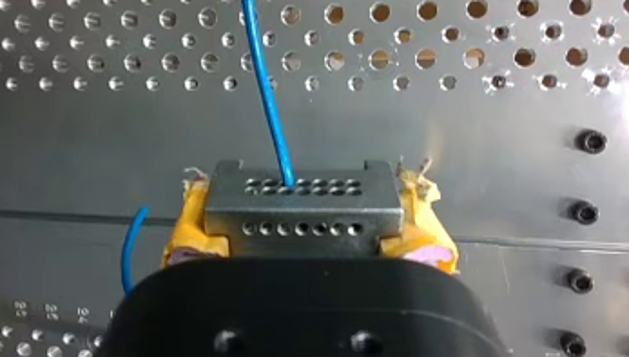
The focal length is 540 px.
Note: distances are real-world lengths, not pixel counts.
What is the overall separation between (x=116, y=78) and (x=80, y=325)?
13.8 cm

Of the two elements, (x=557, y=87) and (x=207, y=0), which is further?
(x=207, y=0)

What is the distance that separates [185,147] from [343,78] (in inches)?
3.37

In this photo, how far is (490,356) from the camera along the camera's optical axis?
0.077m

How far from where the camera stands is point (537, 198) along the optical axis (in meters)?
0.241

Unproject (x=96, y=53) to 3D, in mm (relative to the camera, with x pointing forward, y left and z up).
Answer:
(267, 108, 62)

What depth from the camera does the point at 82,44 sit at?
0.879 feet

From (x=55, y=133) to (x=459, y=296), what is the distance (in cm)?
25.4

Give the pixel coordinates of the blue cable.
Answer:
[261, 64]

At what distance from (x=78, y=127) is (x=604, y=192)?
25.0 centimetres

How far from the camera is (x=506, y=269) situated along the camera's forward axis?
0.820ft

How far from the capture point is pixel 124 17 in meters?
0.262

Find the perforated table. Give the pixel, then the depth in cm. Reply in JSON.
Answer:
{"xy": [55, 28], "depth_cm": 27.0}

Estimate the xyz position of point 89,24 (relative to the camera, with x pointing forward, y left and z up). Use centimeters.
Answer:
(26.6, 11.1, 7.6)

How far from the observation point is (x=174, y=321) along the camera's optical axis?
0.077m

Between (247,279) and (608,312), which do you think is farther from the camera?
(608,312)

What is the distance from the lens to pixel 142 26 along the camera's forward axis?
26.0 cm

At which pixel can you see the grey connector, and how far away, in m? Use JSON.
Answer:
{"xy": [299, 192], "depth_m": 0.124}

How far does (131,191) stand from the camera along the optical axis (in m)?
0.279

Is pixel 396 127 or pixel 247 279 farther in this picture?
pixel 396 127
